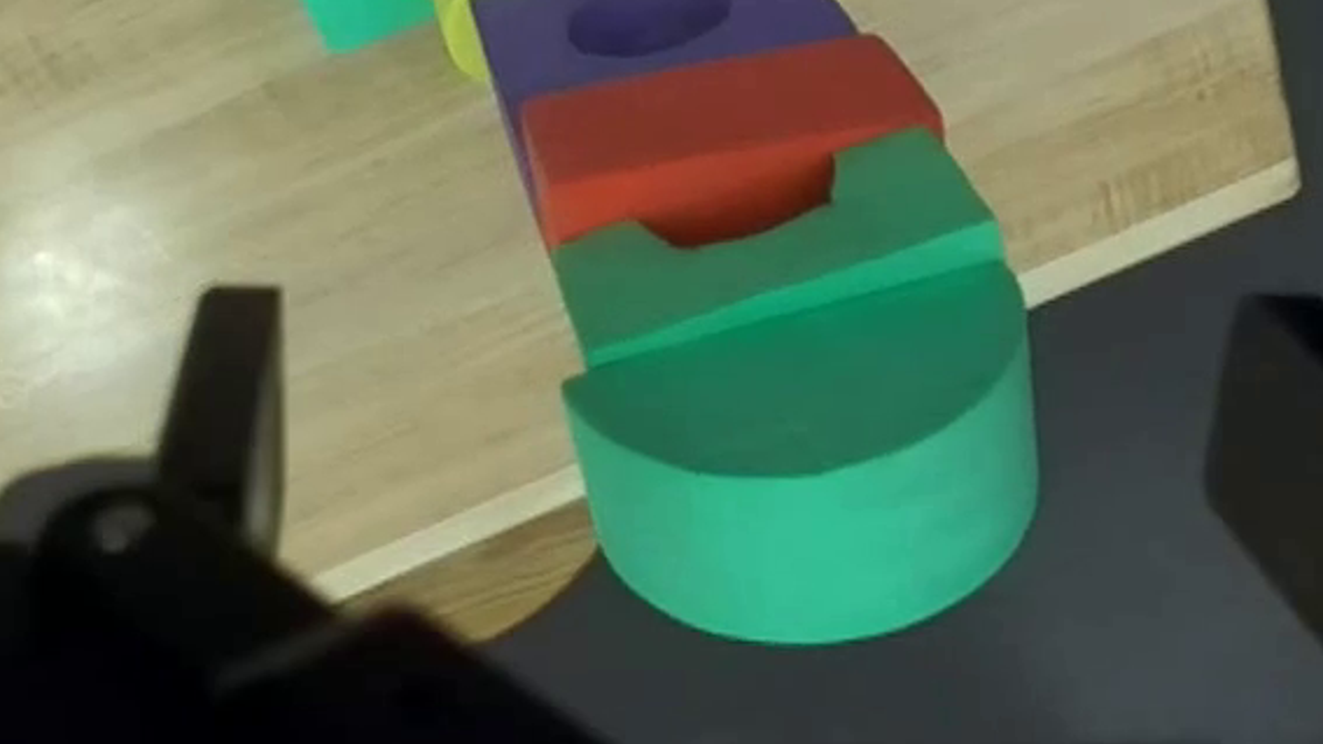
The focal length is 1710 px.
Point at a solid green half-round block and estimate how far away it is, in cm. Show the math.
Pixel: (806, 448)
Edges: (599, 535), (1035, 422)
Apparent size = √((1035 − 599)² + (535 − 422)²) = 450 px
Physical size ≈ 7.7 cm
Depth = focal length × physical size ÷ apparent size = 1710 × 7.7 ÷ 450 = 29.3 cm
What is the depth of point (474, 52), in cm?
44.9
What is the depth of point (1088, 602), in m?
2.339
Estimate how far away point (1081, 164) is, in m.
0.687
